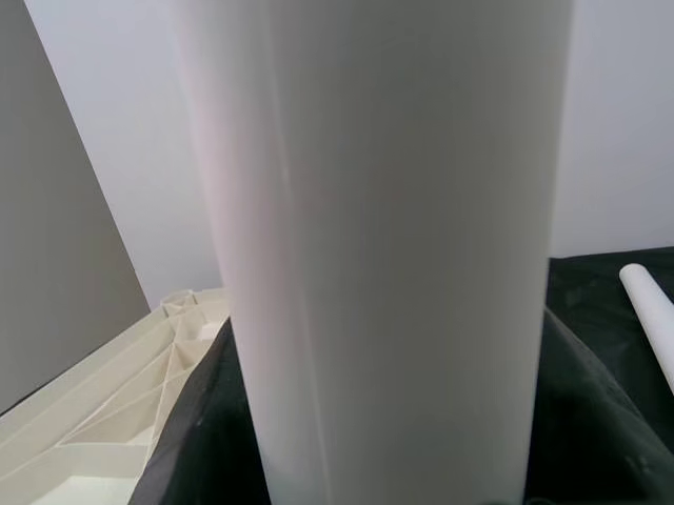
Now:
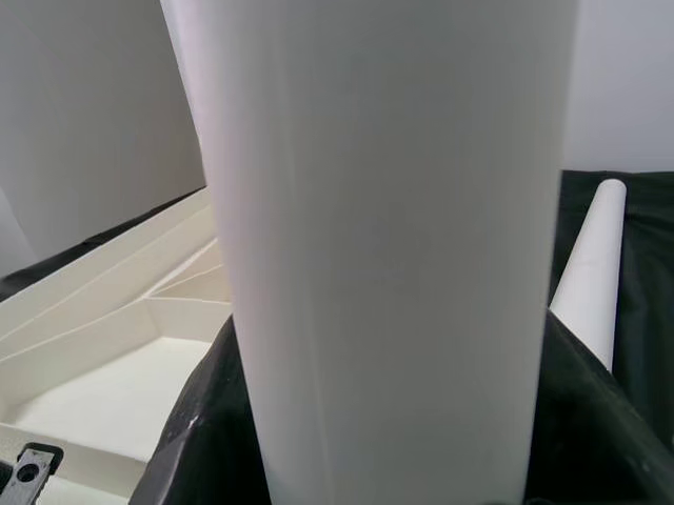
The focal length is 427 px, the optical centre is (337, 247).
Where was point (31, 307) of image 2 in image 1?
out of view
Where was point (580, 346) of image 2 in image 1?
on the gripper
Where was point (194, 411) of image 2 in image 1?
on the gripper
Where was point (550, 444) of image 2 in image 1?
on the gripper
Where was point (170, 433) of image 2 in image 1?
on the gripper
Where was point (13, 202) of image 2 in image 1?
out of view
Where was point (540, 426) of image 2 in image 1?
on the gripper
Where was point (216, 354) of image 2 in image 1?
on the gripper
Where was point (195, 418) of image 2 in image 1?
on the gripper
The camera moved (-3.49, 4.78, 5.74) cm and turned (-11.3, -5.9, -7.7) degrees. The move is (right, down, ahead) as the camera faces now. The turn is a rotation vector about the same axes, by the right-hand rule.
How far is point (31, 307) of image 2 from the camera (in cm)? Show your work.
Same point in image 1: out of view, so can't triangulate
Depth by eye ~ 32.5 cm
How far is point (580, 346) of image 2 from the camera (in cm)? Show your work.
Same point in image 1: it moves with the camera, so can't triangulate
Depth by eye ~ 6.8 cm
